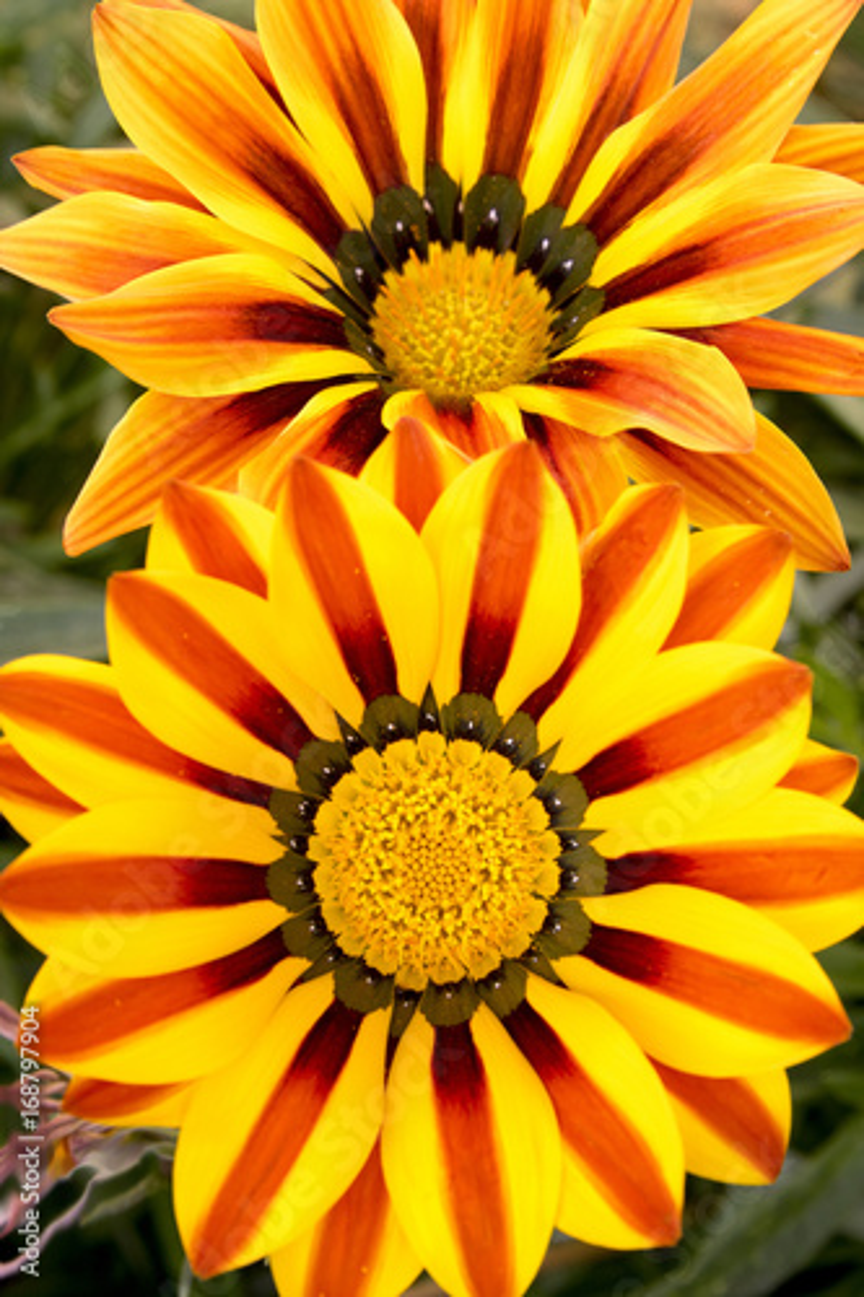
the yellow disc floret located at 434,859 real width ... 21 millimeters.
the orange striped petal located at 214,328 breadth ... 12 millimeters.
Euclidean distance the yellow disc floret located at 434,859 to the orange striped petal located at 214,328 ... 50 millimeters.
